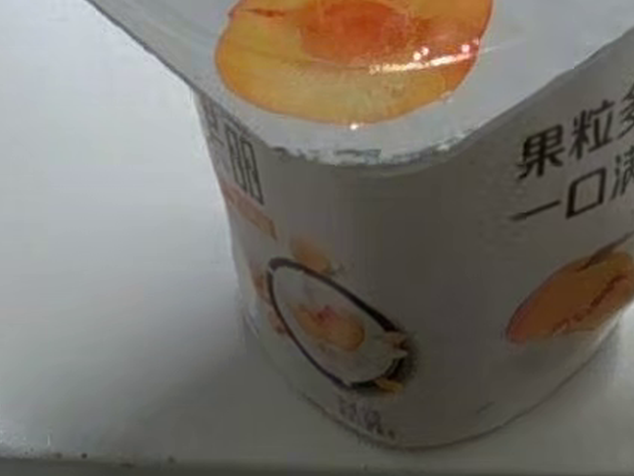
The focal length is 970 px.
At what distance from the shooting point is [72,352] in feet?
0.438

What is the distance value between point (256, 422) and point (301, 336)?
0.017m

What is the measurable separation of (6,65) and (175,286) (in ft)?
0.305

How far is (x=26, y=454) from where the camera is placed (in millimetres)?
124

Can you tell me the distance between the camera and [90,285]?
0.467 ft

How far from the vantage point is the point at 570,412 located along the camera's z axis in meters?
0.117

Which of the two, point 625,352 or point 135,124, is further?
point 135,124

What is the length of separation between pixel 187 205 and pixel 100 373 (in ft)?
0.138

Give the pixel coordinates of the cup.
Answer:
(417,157)

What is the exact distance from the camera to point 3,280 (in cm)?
14.9

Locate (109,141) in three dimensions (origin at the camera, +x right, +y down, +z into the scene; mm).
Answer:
(-39, -18, 184)

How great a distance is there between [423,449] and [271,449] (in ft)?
0.068

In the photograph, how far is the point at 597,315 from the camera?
0.115 m

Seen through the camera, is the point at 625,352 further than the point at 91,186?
No

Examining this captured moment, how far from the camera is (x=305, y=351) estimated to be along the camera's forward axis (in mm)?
123

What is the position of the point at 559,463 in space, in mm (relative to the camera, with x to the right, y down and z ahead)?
(28, 26, 112)

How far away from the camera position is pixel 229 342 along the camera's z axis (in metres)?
0.134
